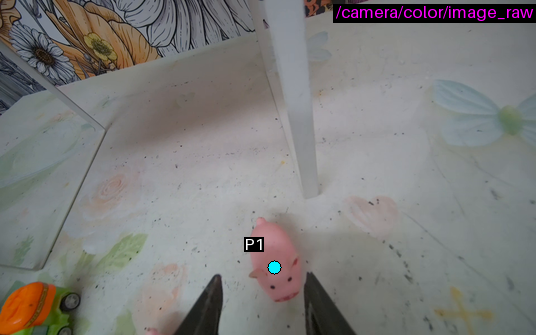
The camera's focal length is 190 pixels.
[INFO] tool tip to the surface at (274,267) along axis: 0.7 in.
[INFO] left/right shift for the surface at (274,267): 0.3 in to the right.
